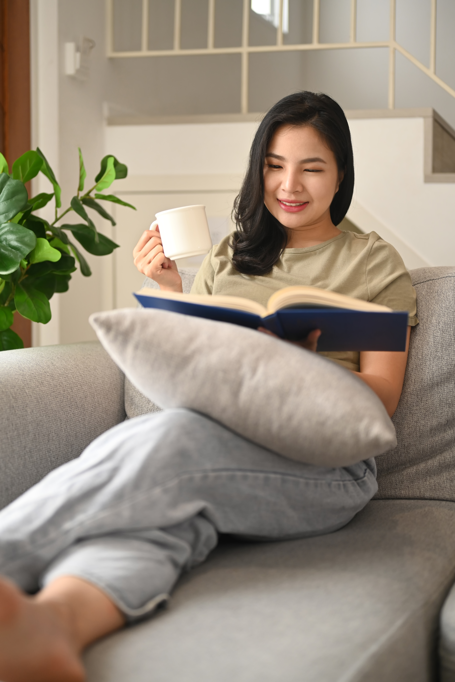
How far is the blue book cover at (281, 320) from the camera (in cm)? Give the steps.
Edge pixels: (143, 287), (397, 351)
Actual span ≈ 38.6 cm
Span in the image = sqrt((397 - 143)^2 + (351 - 287)^2) = 262 px
Focal length ≈ 950 px
Distance from the camera = focal length * actual span / span in the image = 950 * 38.6 / 262 = 140.0 cm
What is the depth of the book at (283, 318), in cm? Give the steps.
Edge pixels: (145, 287), (396, 350)
Actual span ≈ 38.1 cm
Span in the image = sqrt((396 - 145)^2 + (350 - 287)^2) = 259 px
Distance from the camera = focal length * actual span / span in the image = 950 * 38.1 / 259 = 139.7 cm
